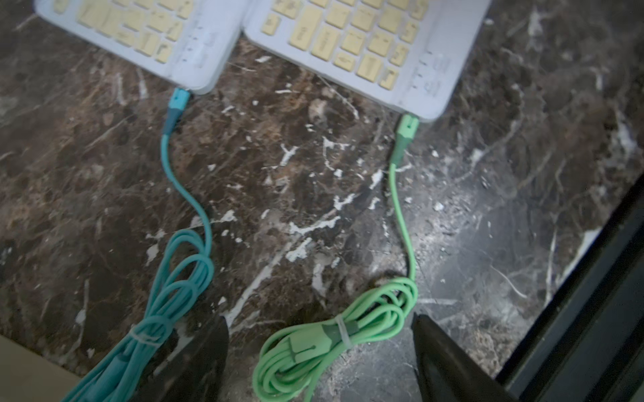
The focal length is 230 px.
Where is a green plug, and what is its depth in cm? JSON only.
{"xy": [408, 126], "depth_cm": 14.6}
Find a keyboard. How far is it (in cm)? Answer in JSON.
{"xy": [390, 48], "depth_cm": 15.1}
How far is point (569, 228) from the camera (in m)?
0.144
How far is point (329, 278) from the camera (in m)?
0.148
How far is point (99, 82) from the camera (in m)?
0.165
